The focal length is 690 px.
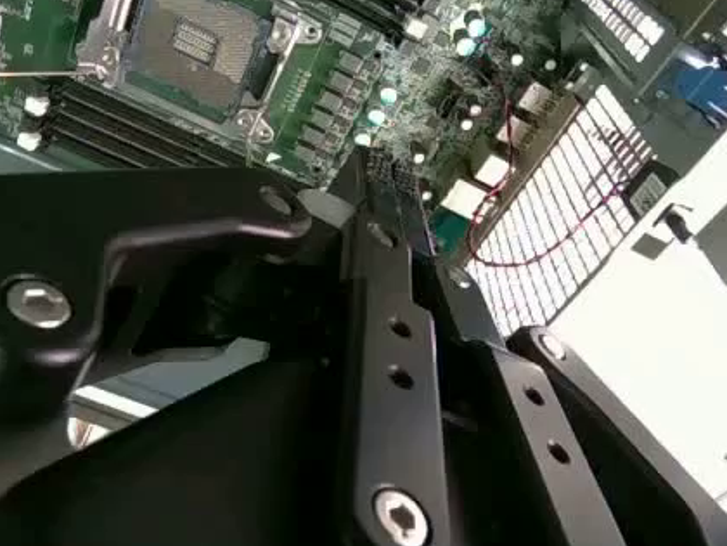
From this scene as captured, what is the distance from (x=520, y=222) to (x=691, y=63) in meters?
0.10

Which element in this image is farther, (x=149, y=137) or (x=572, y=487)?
(x=149, y=137)

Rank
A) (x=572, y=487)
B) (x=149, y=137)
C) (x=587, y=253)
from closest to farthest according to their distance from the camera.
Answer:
1. (x=572, y=487)
2. (x=587, y=253)
3. (x=149, y=137)

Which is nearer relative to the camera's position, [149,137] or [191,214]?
[191,214]

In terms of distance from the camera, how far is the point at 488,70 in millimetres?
333

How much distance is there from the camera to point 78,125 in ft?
1.14

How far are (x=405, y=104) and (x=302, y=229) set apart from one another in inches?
9.71

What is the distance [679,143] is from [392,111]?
14.8cm

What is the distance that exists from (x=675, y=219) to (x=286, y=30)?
7.68 inches

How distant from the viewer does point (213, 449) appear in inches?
2.94

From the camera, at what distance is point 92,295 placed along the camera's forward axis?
0.248ft

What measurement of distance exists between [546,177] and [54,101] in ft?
0.78

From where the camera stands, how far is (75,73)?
0.32 metres

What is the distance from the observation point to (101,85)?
0.34m

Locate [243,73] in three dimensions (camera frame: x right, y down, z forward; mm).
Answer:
(-58, -95, 334)

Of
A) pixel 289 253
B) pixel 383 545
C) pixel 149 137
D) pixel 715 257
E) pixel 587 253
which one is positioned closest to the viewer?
pixel 383 545

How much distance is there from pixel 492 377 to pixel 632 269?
0.13 metres

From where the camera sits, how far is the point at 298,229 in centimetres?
11.2

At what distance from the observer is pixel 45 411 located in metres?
0.07

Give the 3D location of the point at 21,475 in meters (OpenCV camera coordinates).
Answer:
(-0.034, 0.020, 0.066)

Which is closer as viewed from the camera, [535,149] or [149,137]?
[535,149]

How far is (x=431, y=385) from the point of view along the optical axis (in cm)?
9.1

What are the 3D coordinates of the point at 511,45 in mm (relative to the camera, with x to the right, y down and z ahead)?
(68, -104, 328)
